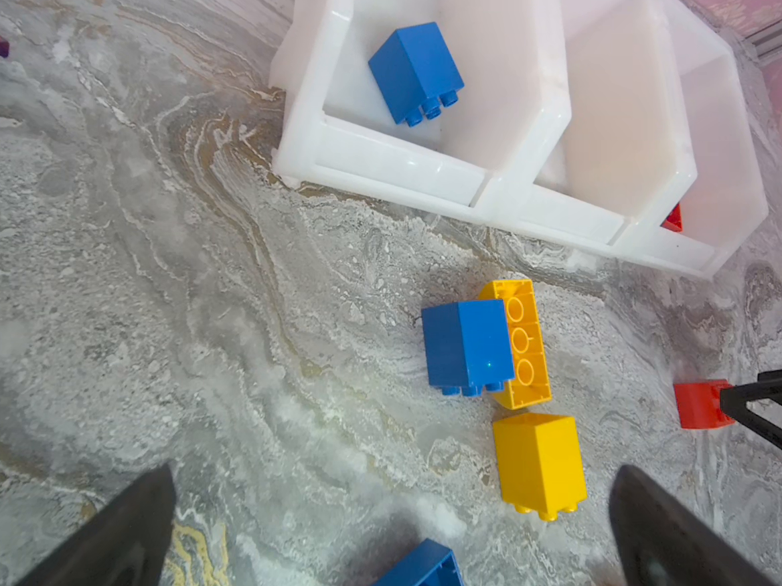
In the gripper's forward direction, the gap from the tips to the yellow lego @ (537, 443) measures 0.097 m.
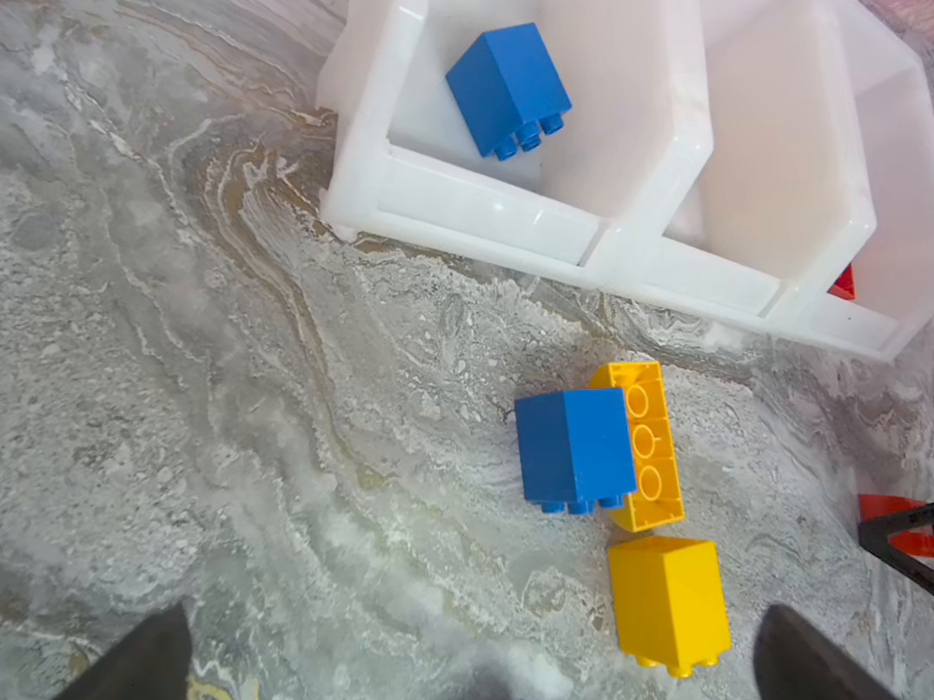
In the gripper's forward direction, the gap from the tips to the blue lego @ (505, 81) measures 0.186 m.
